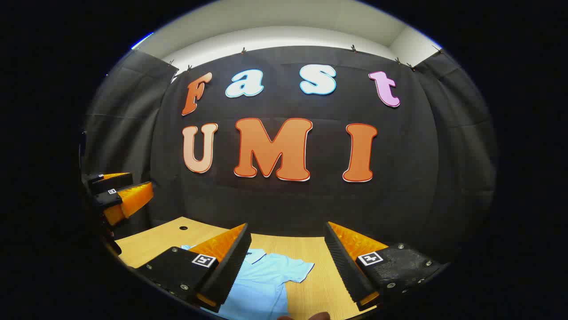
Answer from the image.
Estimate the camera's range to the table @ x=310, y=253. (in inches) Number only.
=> 19.3
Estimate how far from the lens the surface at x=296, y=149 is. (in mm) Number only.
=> 613
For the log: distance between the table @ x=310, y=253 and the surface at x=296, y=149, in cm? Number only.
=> 52.8
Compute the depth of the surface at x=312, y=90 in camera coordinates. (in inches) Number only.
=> 24.0
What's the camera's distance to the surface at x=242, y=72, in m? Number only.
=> 0.627
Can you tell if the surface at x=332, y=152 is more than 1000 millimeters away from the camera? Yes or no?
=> no
